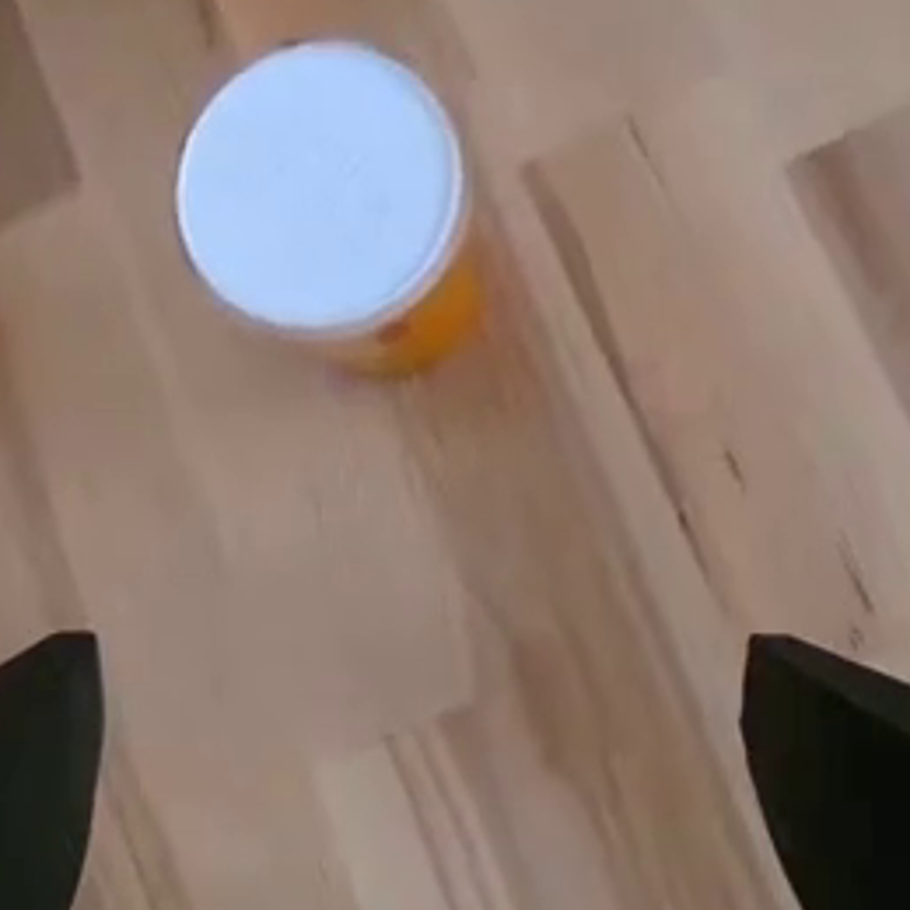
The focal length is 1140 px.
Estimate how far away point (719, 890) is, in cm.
21.4
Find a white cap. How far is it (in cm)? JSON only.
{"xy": [323, 166], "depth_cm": 17.3}
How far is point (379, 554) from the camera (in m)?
0.234
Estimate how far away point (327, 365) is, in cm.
24.0
